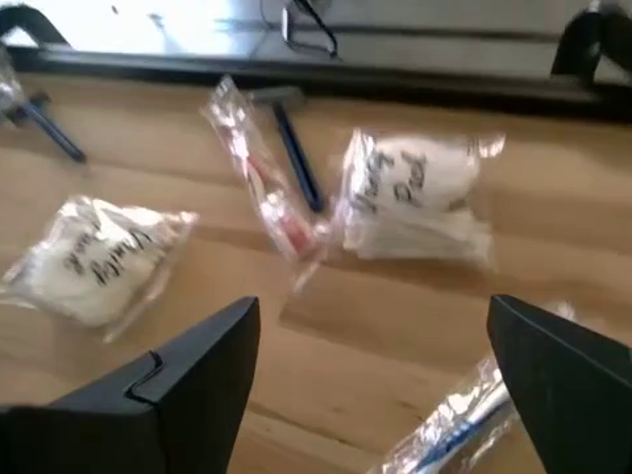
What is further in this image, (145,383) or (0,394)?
(0,394)

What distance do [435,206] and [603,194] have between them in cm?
10.2

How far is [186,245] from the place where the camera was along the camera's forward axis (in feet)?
0.95

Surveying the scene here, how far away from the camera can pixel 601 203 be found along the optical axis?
0.24 meters

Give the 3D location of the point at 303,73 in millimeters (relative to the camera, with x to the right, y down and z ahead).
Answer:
(-9, -126, 329)

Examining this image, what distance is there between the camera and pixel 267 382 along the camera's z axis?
22.8 cm

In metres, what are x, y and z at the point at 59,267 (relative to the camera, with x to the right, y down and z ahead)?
(-0.156, 0.019, 0.269)

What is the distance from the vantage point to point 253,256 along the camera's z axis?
27.2cm

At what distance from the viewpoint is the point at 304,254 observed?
0.856 ft

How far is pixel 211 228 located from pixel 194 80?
15.7cm

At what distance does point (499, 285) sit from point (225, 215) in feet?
0.59

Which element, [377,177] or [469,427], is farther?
[377,177]

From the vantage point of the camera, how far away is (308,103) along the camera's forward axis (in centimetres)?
33.3

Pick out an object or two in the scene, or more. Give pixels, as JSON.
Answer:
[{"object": "clear-wrapped white pack", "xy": [419, 196]}]

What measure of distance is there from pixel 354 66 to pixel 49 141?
0.893ft

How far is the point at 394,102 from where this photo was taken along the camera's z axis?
31.3 centimetres

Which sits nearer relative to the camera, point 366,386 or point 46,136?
point 366,386

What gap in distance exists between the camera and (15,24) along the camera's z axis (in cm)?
46.1
